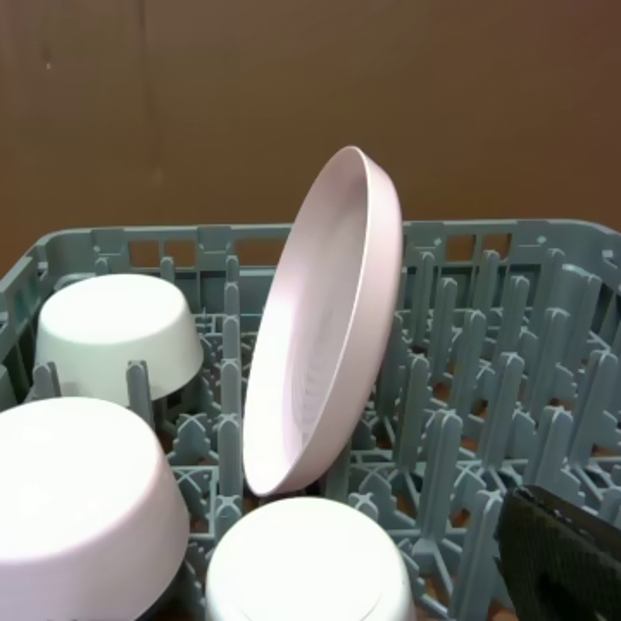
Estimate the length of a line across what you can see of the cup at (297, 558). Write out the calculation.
Physical size ≈ 5.4 cm
Edge pixels: (211, 558), (402, 558)
Apparent size = 402 − 211 = 191 px
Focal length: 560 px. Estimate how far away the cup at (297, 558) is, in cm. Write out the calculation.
Distance from the camera = focal length × physical size / apparent size = 560 × 5.4 / 191 = 15.8 cm
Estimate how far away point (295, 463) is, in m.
0.23
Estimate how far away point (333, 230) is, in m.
0.34
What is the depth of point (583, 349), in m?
0.45
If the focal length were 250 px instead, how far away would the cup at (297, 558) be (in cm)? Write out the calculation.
Distance from the camera = focal length × physical size / apparent size = 250 × 5.4 / 191 = 7.1 cm
